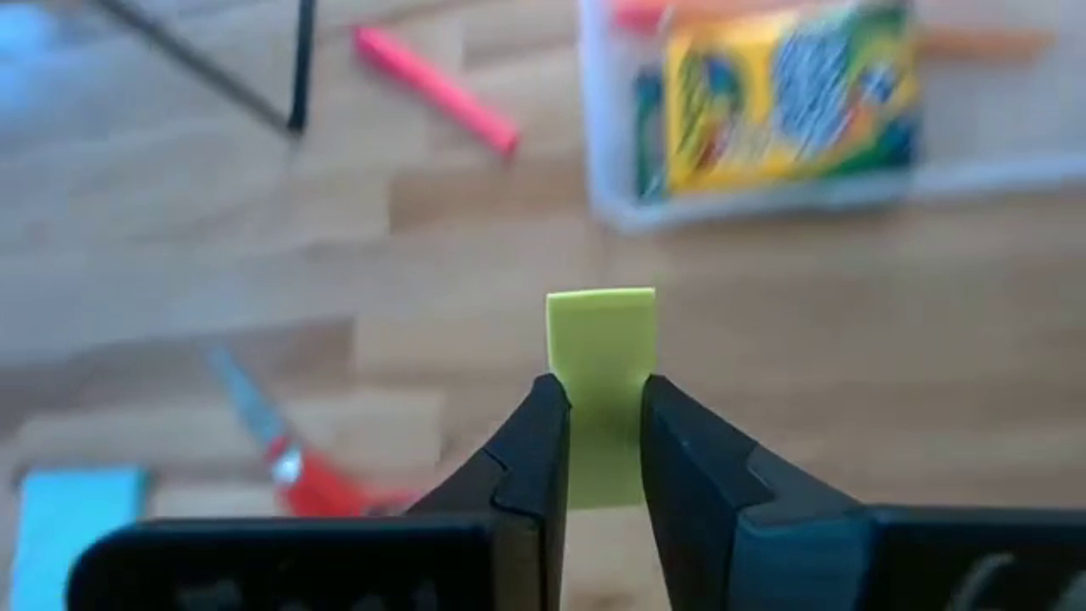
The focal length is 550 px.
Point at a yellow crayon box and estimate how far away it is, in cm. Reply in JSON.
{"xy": [789, 82], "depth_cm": 23.6}
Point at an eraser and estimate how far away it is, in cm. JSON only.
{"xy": [601, 321], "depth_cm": 10.0}
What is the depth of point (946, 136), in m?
0.25
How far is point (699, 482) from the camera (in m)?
0.07
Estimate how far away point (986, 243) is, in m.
0.24
